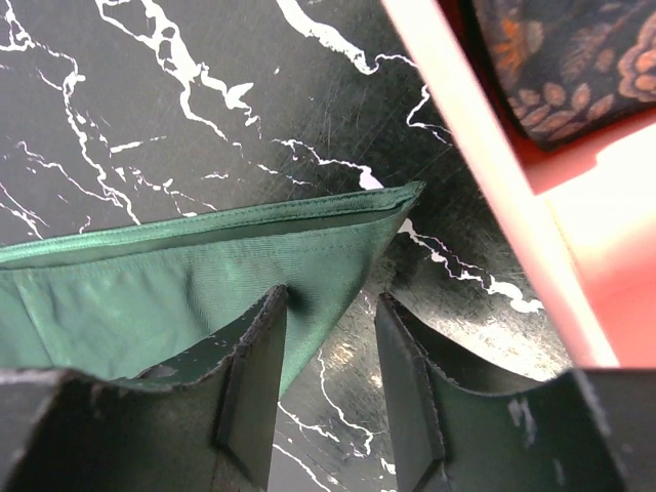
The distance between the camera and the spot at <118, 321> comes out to 21.1 centimeters.
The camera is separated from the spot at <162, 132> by 16.9 centimeters.
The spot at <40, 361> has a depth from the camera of 24.7 centimeters.
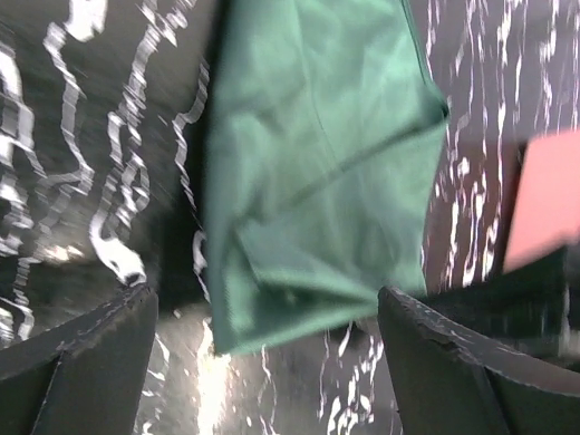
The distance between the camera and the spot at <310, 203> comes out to 28.8 centimeters.
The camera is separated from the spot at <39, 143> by 18.9 centimeters.
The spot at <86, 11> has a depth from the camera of 20.3 centimeters.
